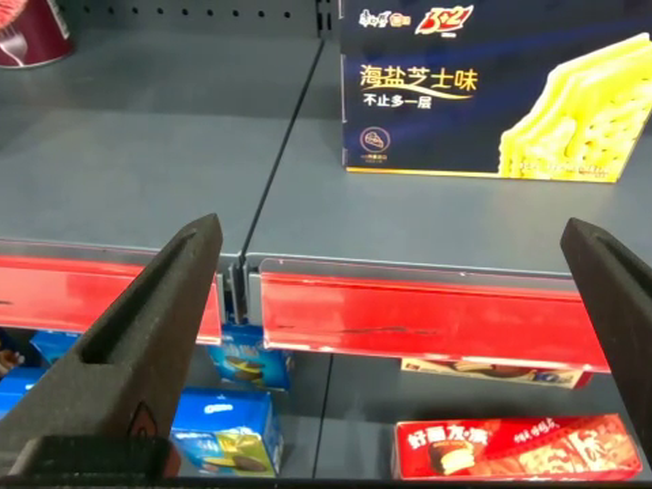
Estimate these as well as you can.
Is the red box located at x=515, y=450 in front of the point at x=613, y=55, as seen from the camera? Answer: no
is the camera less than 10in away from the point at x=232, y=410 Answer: no
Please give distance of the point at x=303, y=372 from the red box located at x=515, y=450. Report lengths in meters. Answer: 0.300m
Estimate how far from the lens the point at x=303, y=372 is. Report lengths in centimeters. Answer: 63.6cm
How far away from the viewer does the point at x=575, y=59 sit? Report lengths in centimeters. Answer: 20.7cm
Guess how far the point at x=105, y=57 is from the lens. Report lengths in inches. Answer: 16.3in
